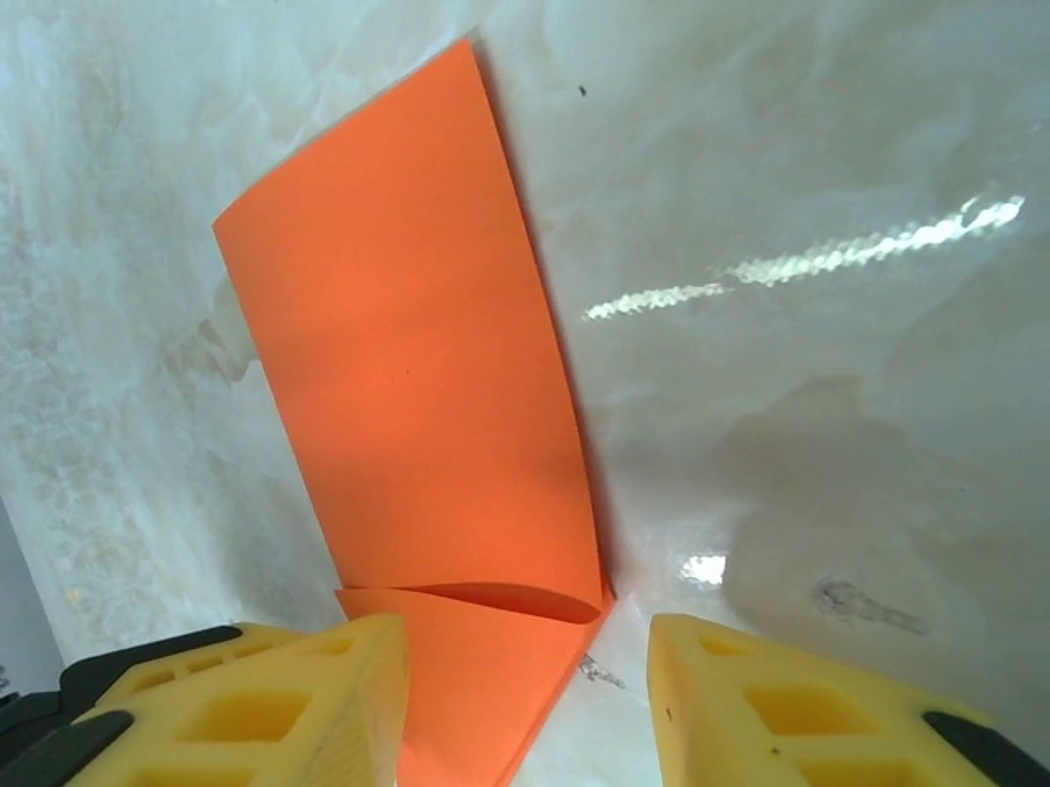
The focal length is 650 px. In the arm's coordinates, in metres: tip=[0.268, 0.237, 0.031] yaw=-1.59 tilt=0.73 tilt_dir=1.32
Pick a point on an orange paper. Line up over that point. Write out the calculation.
Orange paper: pixel (381, 263)
Where the gripper would land: (623, 572)
Offset right in the image ≈ -0.056 m
Offset up in the image ≈ 0.049 m
Image right, in the arm's axes = (cos(yaw), sin(yaw)) = (cos(-1.59), sin(-1.59)) = (-0.019, -1.000)
Image up, in the arm's axes = (-sin(yaw), cos(yaw)) = (1.000, -0.019)
Move = offset right × image right + offset up × image up = -0.056 × (-0.019, -1.000) + 0.049 × (1.000, -0.019) = (0.050, 0.055) m
Target = tip + move = (0.268, 0.237) + (0.050, 0.055) = (0.318, 0.292) m
Length of the move = √(0.050² + 0.055²) = 0.074 m
Lined up to begin with (within 0.02 m)? 0.074 ≥ 0.02, so no
